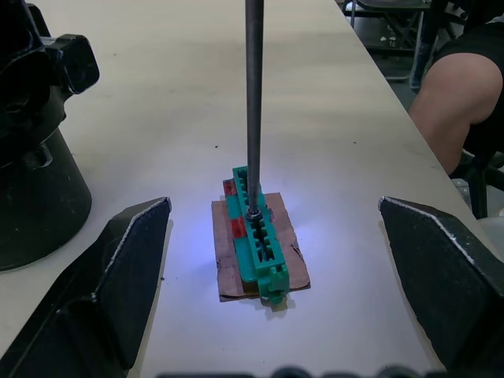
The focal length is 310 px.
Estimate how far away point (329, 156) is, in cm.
14.1
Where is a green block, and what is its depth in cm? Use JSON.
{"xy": [261, 261], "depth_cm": 8.3}
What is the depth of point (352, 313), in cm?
8.8
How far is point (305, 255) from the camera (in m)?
0.102
